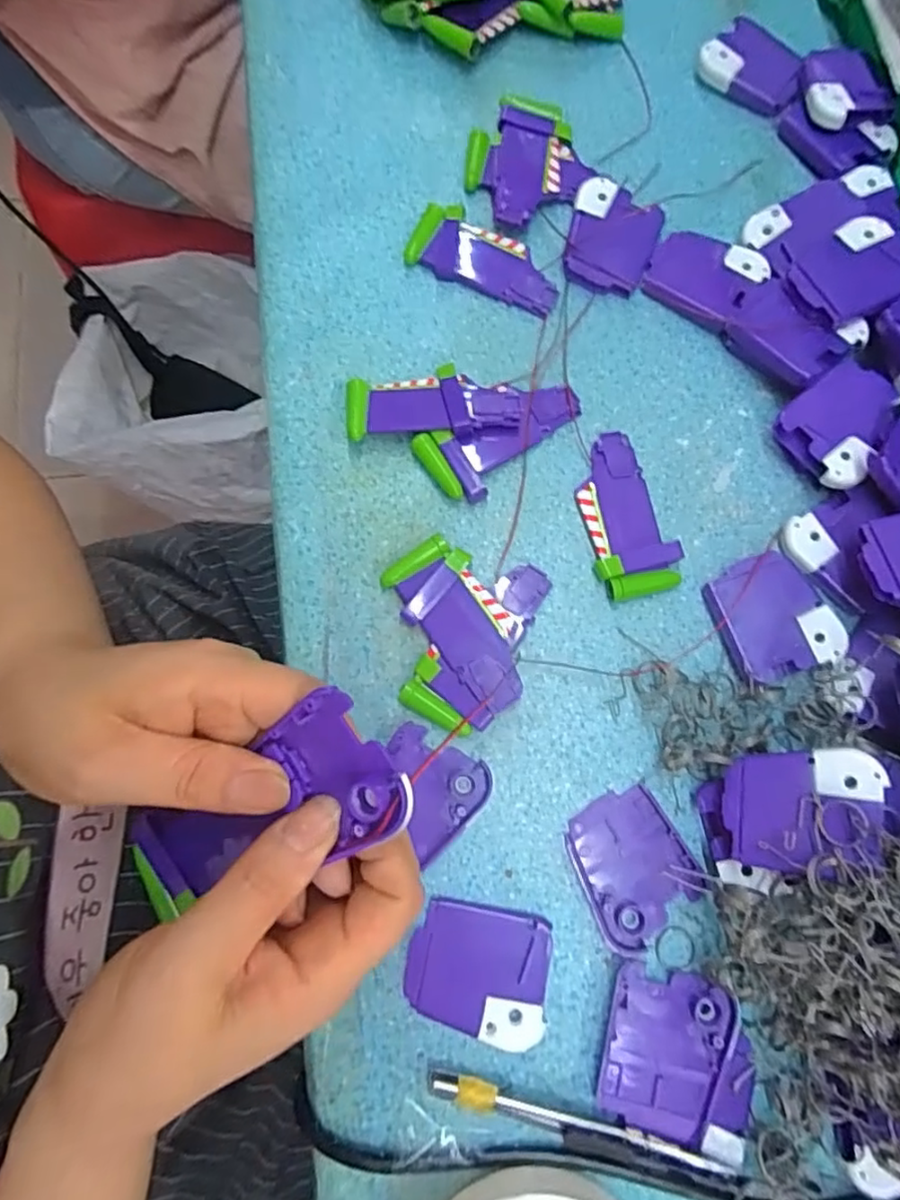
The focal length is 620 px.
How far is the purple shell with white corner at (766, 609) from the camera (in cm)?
30.9
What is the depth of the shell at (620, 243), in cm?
35.8
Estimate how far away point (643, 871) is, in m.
0.28
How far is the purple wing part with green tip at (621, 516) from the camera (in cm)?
32.5
